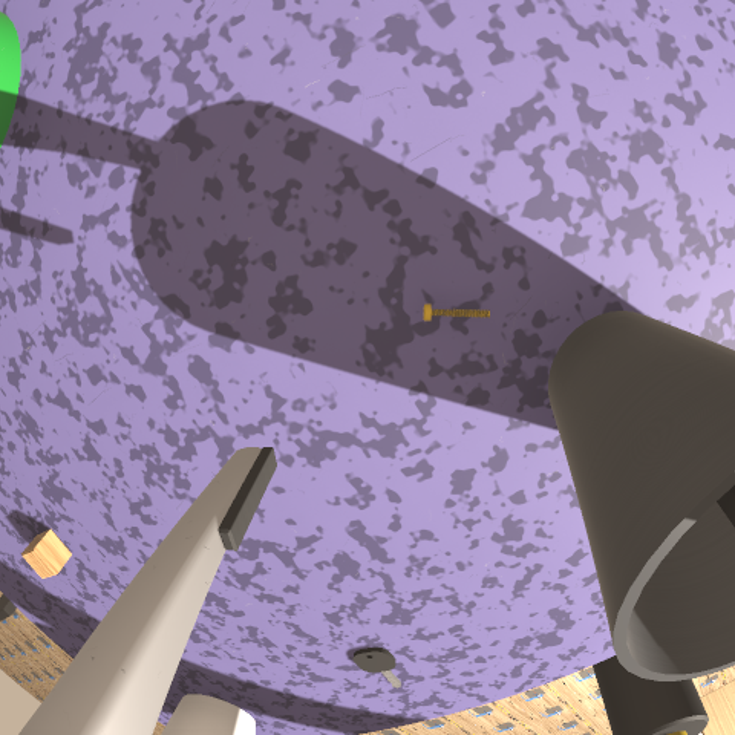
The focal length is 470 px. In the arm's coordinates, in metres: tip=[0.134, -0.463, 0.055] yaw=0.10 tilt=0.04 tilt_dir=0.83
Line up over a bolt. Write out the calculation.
Bolt: at (454, 313)
Where the gripper would land: (457, 332)
Gap right in the image ≈ -0.002 m
Gap up in the image ≈ 0.008 m
Image right, in the arm's axes = (cos(yaw), sin(yaw)) = (cos(0.10), sin(0.10)) = (0.995, 0.100)
Image up, in the arm's axes = (-sin(yaw), cos(yaw)) = (-0.100, 0.995)
Move = gap right × image right + gap up × image up = -0.002 × (0.995, 0.100) + 0.008 × (-0.100, 0.995) = (-0.003, 0.008) m
Target = tip + move = (0.134, -0.463) + (-0.003, 0.008) = (0.131, -0.455) m
Distance to move = √((-0.003)² + 0.008²) = 0.009 m
Lined up before moving (within 0.02 m)? 0.009 < 0.02, so yes
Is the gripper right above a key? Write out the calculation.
Key: at (377, 662)
Where the gripper would land: (457, 332)
Gap right in the image ≈ -0.045 m
Gap up in the image ≈ -0.198 m
Image right, in the arm's axes = (cos(yaw), sin(yaw)) = (cos(0.10), sin(0.10)) = (0.995, 0.100)
Image up, in the arm's axes = (-sin(yaw), cos(yaw)) = (-0.100, 0.995)
Move = gap right × image right + gap up × image up = -0.045 × (0.995, 0.100) + (-0.198) × (-0.100, 0.995) = (-0.025, -0.202) m
Target = tip + move = (0.134, -0.463) + (-0.025, -0.202) = (0.109, -0.665) m
Distance to move = √((-0.025)² + (-0.202)²) = 0.204 m
Lined up (within 0.02 m)? 0.204 ≥ 0.02, so no
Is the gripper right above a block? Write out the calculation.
Block: at (46, 555)
Where the gripper would land: (457, 332)
Gap right in the image ≈ -0.237 m
Gap up in the image ≈ -0.118 m
Image right, in the arm's axes = (cos(yaw), sin(yaw)) = (cos(0.10), sin(0.10)) = (0.995, 0.100)
Image up, in the arm's axes = (-sin(yaw), cos(yaw)) = (-0.100, 0.995)
Move = gap right × image right + gap up × image up = -0.237 × (0.995, 0.100) + (-0.118) × (-0.100, 0.995) = (-0.224, -0.141) m
Target = tip + move = (0.134, -0.463) + (-0.224, -0.141) = (-0.090, -0.604) m
Distance to move = √((-0.224)² + (-0.141)²) = 0.265 m
Lined up (within 0.02 m)? 0.265 ≥ 0.02, so no
